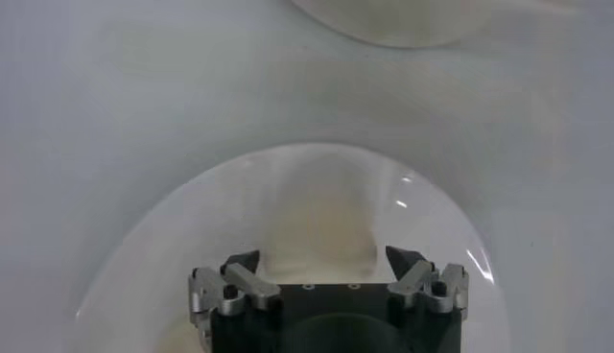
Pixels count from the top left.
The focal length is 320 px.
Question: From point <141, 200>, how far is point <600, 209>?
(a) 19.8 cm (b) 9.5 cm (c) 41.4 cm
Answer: c

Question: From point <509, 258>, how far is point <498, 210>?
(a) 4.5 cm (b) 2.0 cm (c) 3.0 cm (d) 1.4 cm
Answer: a

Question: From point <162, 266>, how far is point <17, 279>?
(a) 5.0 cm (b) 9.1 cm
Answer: b

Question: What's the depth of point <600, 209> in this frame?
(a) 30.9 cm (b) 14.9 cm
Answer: a

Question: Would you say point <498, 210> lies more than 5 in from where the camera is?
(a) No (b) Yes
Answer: b

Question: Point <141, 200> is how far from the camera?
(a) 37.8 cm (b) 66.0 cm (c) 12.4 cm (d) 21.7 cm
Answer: d

